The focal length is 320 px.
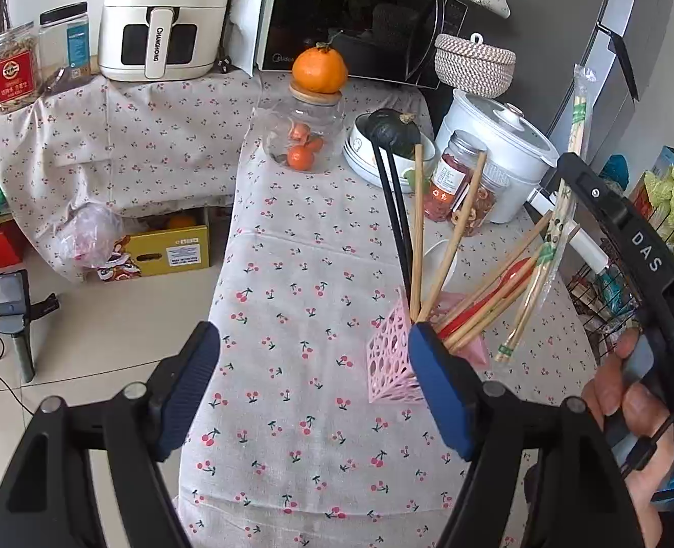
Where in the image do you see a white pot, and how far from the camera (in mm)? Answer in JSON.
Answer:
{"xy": [501, 155], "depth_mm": 426}

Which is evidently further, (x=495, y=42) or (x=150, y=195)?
(x=495, y=42)

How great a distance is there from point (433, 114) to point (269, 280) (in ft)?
2.358

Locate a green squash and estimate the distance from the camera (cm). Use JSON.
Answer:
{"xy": [388, 139], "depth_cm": 46.0}

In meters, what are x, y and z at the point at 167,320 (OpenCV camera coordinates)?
(-0.350, 0.103, 0.583)

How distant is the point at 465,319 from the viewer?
0.260 metres

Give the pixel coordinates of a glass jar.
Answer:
(304, 137)

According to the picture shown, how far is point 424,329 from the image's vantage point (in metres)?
0.114

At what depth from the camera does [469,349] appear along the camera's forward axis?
0.828ft

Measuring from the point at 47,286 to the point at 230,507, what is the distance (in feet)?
2.260

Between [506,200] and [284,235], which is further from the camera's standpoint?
[506,200]

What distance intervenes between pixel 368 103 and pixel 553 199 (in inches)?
17.65

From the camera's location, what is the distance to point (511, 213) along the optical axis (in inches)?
20.44

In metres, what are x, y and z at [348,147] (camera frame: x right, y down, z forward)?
(0.022, -0.207, 0.491)

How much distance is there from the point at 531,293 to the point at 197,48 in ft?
1.897

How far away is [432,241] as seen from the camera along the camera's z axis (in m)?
0.463

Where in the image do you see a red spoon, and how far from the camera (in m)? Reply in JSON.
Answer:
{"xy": [514, 271], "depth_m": 0.243}

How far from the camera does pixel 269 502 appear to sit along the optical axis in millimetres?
204

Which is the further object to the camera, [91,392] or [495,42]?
[495,42]

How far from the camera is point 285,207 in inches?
16.38

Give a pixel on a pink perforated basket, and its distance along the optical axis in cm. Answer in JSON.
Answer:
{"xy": [391, 359], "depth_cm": 25.7}

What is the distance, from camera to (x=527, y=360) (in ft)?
1.215
